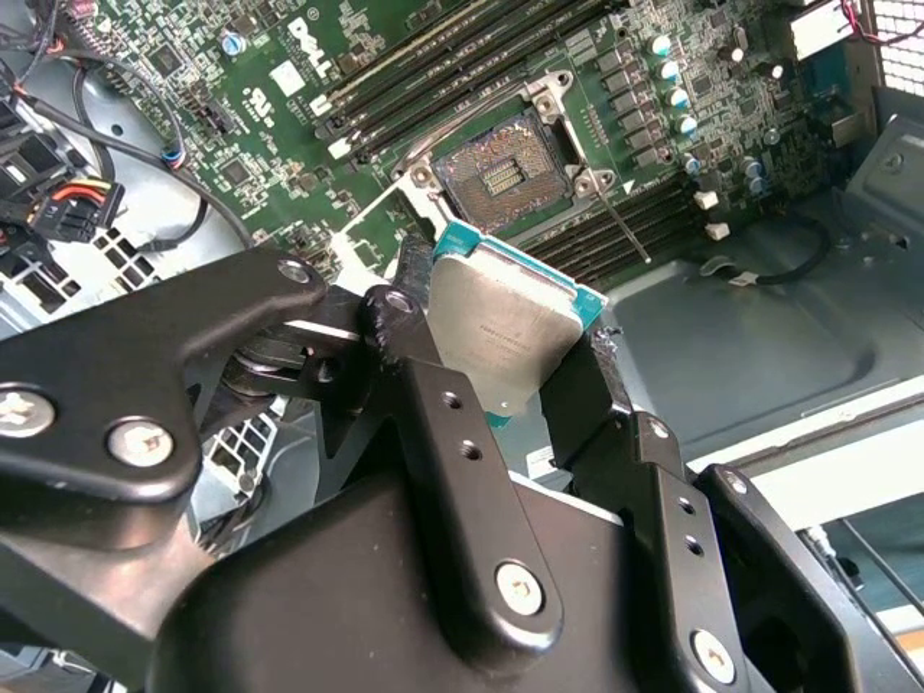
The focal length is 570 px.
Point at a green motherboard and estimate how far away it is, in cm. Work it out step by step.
Position in the image: (495, 114)
Edge pixels: (188, 145), (819, 145)
Size in the image = 819 - 188 = 631 px
Physical size ≈ 32.5 cm
Depth = focal length × physical size / size in the image = 570 × 32.5 / 631 = 29.4 cm
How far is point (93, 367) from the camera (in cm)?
6.7
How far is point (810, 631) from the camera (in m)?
0.086
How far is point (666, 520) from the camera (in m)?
0.088
